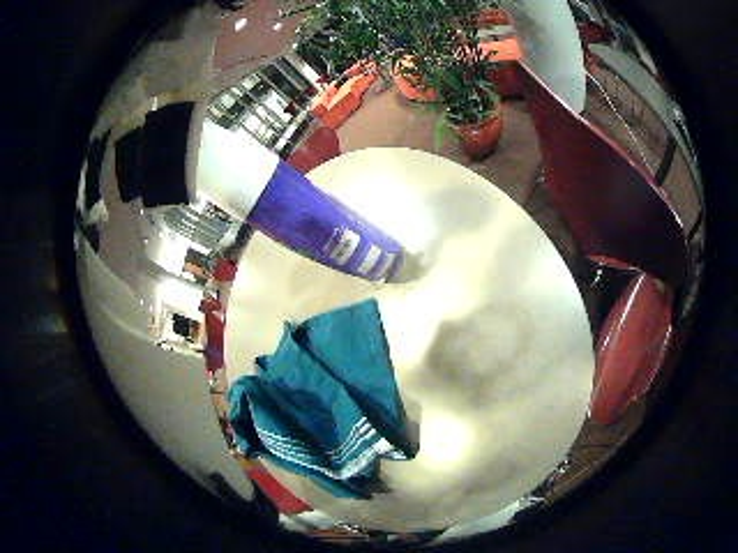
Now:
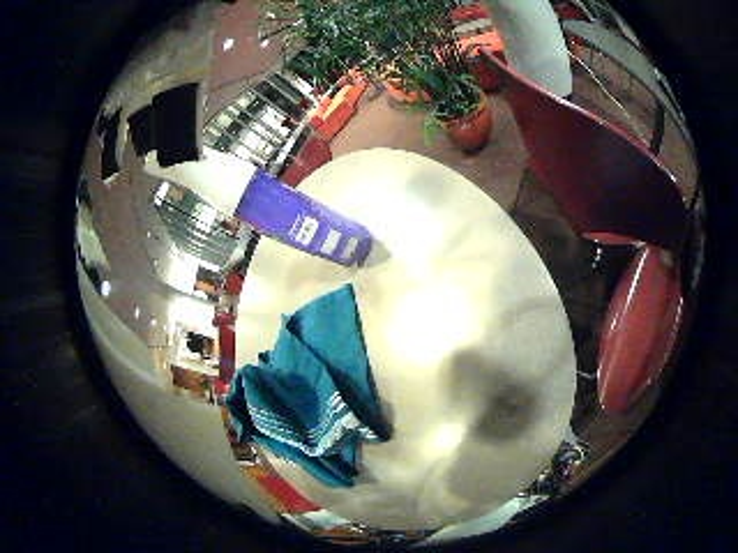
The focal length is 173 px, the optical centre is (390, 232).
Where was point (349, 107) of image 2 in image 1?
[355, 98]
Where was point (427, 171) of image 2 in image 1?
[468, 184]
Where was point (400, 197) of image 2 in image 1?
[436, 207]
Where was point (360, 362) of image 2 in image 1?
[388, 385]
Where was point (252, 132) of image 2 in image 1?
[254, 115]
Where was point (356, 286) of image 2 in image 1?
[381, 302]
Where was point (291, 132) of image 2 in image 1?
[293, 118]
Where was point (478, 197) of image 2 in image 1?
[525, 222]
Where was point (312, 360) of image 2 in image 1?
[326, 377]
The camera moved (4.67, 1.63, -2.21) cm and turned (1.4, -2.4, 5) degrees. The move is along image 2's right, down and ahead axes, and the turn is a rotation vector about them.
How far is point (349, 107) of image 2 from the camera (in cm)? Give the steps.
Match in image 1: (355, 98)
Lens distortion: too large to triangulate
Depth: about 302.2 cm
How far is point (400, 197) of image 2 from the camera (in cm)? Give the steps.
Match in image 1: (436, 207)
Lens distortion: small
Without the rotation = (436, 207) rotated by (-1.4, 2.4, -5) degrees = (441, 207)
Parallax in x = 441 - 400 = 41 px
Pixels from centre = 441 - 390 = 51 px
Depth = (focal length * move right - pixels from centre * move ahead) / parallax = (173 * 4.67 - 51 * (-2.21)) / 41 = (807.91 - (-112.71)) / 41 = 920.62 / 41 = 22.5 cm
